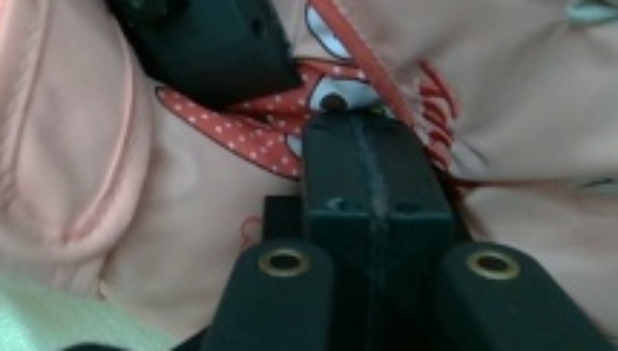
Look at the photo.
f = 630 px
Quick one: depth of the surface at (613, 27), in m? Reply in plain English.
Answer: From the viewpoint of this photo, the surface at (613, 27) is 0.087 meters away.
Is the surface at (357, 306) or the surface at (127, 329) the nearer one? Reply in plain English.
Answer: Depth-wise, of the surface at (357, 306) and the surface at (127, 329), the nearer is the surface at (357, 306).
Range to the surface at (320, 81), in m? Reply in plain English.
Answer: The range from the camera to the surface at (320, 81) is 0.105 meters.
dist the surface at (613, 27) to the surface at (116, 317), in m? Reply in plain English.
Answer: The surface at (613, 27) and the surface at (116, 317) are 0.087 meters apart.
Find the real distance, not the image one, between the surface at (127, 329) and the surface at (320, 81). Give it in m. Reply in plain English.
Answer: The straight-line distance between the surface at (127, 329) and the surface at (320, 81) is 0.051 meters.
